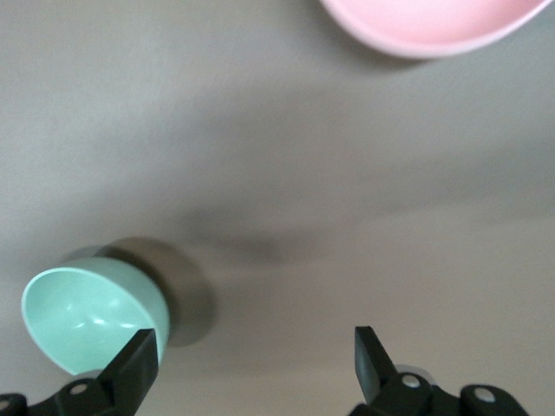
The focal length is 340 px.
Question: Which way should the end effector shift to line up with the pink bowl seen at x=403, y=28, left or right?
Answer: Right

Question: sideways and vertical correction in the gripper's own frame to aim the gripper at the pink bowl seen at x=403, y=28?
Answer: 8.4 cm right, 16.2 cm up

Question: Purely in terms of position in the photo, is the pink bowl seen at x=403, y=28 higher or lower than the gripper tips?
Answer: Higher

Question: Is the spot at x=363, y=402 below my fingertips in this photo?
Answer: Yes

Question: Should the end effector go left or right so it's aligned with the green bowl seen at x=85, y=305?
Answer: Left

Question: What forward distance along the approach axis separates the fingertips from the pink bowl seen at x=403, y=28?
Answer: 5.1 cm

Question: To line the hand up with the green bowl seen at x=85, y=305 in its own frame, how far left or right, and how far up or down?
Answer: 19.7 cm left, 6.6 cm down

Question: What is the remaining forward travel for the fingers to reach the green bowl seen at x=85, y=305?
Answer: 19.1 cm

